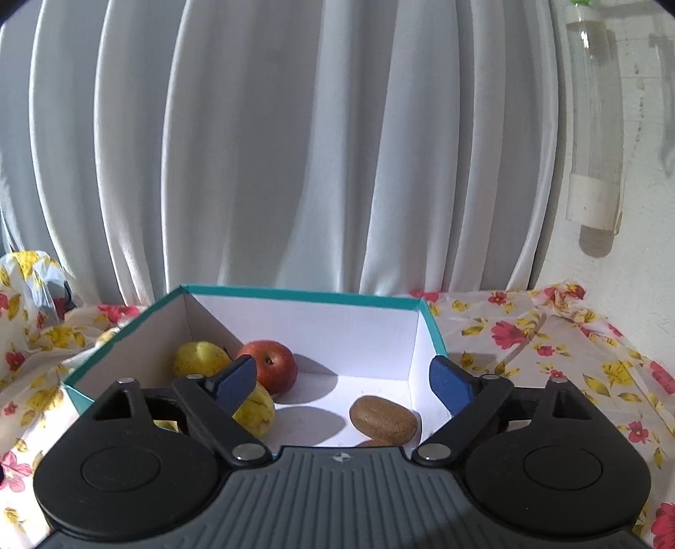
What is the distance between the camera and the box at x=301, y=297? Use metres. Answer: Roughly 0.337 m.
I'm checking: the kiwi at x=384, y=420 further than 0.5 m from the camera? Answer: No.
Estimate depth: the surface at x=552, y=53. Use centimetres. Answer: Roughly 38.2 cm.
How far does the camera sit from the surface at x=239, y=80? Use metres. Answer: Roughly 0.379 m.
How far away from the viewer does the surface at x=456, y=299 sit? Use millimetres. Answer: Roughly 556 mm.
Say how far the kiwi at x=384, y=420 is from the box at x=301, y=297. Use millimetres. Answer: Roughly 155 mm.
